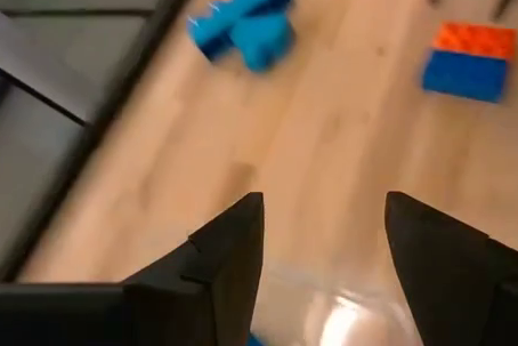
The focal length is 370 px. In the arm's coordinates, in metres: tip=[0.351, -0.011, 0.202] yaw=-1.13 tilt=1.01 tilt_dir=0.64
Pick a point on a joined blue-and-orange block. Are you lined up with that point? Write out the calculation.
Joined blue-and-orange block: at (475, 49)
Where the gripper would land if it went straight down: (388, 326)
Error right in the image ≈ 0.107 m
Error up in the image ≈ 0.199 m
Image right, in the arm's axes = (cos(yaw), sin(yaw)) = (cos(-1.13), sin(-1.13)) = (0.427, -0.904)
Image up, in the arm's axes = (-sin(yaw), cos(yaw)) = (0.904, 0.427)
Move = error right × image right + error up × image up = 0.107 × (0.427, -0.904) + 0.199 × (0.904, 0.427) = (0.226, -0.012) m
Target = tip + move = (0.351, -0.011) + (0.226, -0.012) = (0.577, -0.023) m
Length of the move = √(0.226² + (-0.012)²) = 0.226 m
Lined up (within 0.02 m)? 0.226 ≥ 0.02, so no
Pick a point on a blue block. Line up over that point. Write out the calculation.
Blue block: at (467, 75)
Where the gripper would land if it went straight down: (388, 326)
Error right in the image ≈ 0.095 m
Error up in the image ≈ 0.175 m
Image right, in the arm's axes = (cos(yaw), sin(yaw)) = (cos(-1.13), sin(-1.13)) = (0.427, -0.904)
Image up, in the arm's axes = (-sin(yaw), cos(yaw)) = (0.904, 0.427)
Move = error right × image right + error up × image up = 0.095 × (0.427, -0.904) + 0.175 × (0.904, 0.427) = (0.199, -0.011) m
Target = tip + move = (0.351, -0.011) + (0.199, -0.011) = (0.550, -0.022) m
Length of the move = √(0.199² + (-0.011)²) = 0.199 m
Lined up to begin with (within 0.02 m)? 0.199 ≥ 0.02, so no
